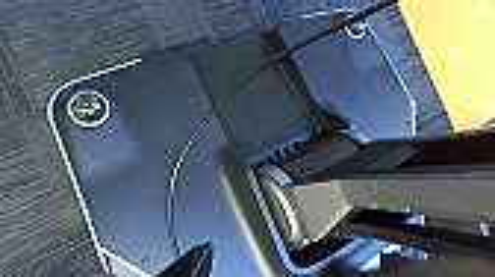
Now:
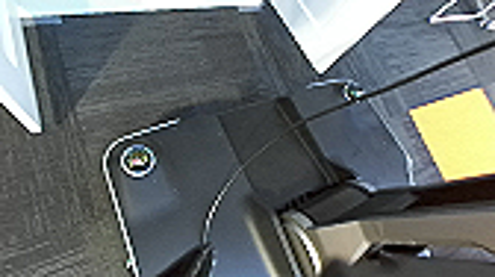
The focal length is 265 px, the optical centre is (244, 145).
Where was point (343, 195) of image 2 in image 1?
[330, 148]
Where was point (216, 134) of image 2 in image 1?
[187, 76]
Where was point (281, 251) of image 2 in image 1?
[257, 211]
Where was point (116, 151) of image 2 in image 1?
[62, 97]
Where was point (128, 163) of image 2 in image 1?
[75, 111]
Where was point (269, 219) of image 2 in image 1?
[245, 175]
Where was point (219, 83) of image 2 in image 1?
[201, 18]
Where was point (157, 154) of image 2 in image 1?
[113, 101]
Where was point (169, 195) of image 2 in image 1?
[128, 149]
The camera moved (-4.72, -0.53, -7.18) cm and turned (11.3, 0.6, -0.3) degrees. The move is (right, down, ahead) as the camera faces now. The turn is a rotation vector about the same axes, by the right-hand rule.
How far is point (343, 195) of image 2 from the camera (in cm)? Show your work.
Match in image 1: (330, 148)
Lens distortion: small
Corrected for the turn = (330, 148) rotated by (-11.3, -0.6, 0.3) degrees = (329, 201)
Disparity in x = 329 - 343 = -14 px
Pixels from centre = 329 - 244 = 85 px
Depth = (focal length * move right - pixels from centre * move ahead) / disparity = (265 * (-4.72) - 85 * (-7.18)) / (-14) = (-1250.8 - (-610.3)) / (-14) = -640.5 / (-14) = 45.8 cm
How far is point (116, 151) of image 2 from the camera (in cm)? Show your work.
Match in image 1: (62, 97)
Lens distortion: small
Corrected for the turn = (62, 97) rotated by (-11.3, -0.6, 0.3) degrees = (61, 149)
Disparity in x = 61 - 116 = -55 px
Pixels from centre = 61 - 244 = -183 px
Depth = (focal length * move right - pixels from centre * move ahead) / disparity = (265 * (-4.72) - (-183) * (-7.18)) / (-55) = (-1250.8 - 1313.94) / (-55) = -2564.74 / (-55) = 46.6 cm
